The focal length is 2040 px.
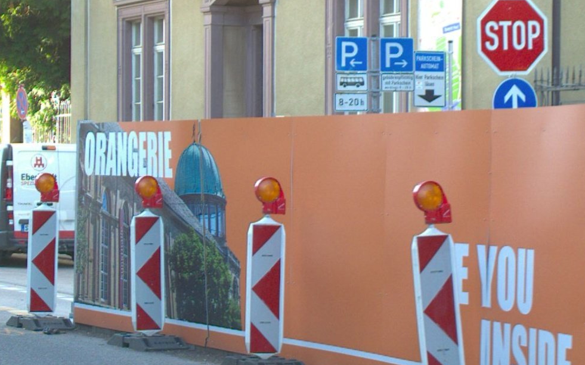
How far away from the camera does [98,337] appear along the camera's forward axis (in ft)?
61.2

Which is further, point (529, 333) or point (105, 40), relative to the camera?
point (105, 40)

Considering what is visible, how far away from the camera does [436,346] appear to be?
1324 centimetres

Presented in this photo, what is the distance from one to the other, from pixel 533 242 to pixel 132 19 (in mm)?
27007

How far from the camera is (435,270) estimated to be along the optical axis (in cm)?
1364

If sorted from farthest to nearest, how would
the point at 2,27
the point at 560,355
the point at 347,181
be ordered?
1. the point at 2,27
2. the point at 347,181
3. the point at 560,355

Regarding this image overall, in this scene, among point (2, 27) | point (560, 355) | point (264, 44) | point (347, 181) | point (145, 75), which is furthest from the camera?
point (2, 27)

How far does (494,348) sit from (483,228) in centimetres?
81

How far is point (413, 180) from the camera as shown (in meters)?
14.6

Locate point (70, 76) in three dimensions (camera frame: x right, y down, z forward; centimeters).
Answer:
(-482, -229, 4433)

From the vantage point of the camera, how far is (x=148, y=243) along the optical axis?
18.1 metres

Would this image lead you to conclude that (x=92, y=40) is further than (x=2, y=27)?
No

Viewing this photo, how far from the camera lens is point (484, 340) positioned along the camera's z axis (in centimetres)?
1377

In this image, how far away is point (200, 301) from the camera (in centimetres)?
1809

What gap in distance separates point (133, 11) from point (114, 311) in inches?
802

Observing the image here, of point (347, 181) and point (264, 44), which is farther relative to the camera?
point (264, 44)

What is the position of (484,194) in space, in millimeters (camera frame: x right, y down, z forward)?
(1294, 79, 13871)

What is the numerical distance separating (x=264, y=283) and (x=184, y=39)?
21621mm

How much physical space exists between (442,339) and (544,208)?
1163mm

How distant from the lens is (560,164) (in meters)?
12.9

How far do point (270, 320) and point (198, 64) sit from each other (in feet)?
69.3

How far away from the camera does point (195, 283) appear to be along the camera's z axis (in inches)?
623

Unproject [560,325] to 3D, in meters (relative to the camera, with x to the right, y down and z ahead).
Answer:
(1.67, 0.89, 12.84)
